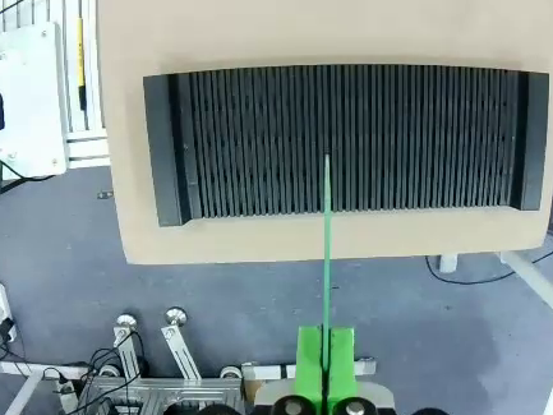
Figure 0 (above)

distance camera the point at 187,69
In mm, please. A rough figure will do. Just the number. 531
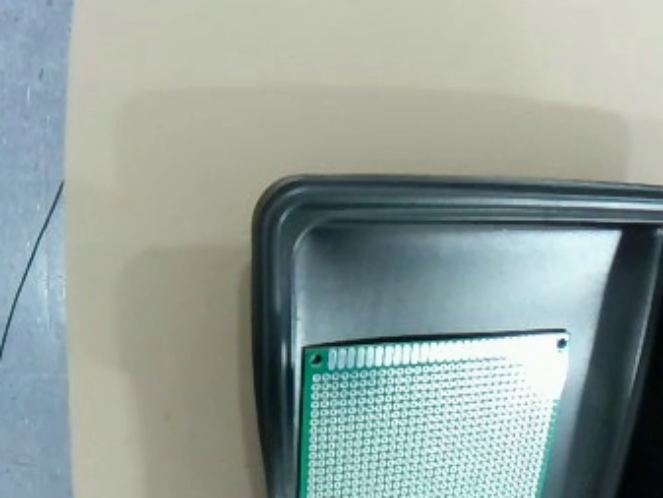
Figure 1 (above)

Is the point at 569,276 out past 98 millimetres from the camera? Yes.
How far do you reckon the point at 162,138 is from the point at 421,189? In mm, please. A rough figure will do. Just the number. 58
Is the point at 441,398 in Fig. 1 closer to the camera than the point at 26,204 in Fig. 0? Yes.
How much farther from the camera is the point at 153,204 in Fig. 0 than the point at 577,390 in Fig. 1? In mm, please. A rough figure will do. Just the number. 375
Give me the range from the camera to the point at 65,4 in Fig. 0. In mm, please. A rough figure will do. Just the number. 625
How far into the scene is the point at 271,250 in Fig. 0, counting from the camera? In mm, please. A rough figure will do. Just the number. 592
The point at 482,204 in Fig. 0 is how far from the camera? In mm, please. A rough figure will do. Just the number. 548
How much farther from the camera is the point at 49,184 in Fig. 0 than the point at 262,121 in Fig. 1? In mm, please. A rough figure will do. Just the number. 1331
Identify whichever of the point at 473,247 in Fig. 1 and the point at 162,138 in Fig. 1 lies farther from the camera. point at 473,247 in Fig. 1
